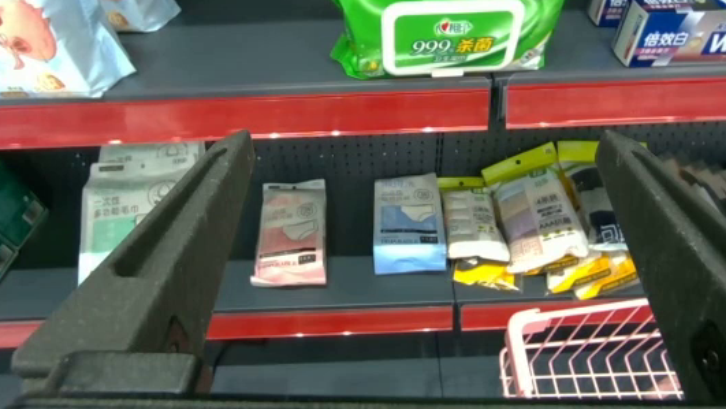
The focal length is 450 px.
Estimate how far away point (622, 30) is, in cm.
40.5
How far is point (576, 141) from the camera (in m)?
0.798
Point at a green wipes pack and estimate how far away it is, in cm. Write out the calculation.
Pixel: (451, 7)
Opposite edges: (345, 17), (563, 1)
Size in pixels = √((563 - 345)² + (17 - 1)²) = 219 px
True size ≈ 16.9 cm
Depth = focal length × true size / size in pixels = 450 × 16.9 / 219 = 34.7 cm
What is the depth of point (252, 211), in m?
0.824
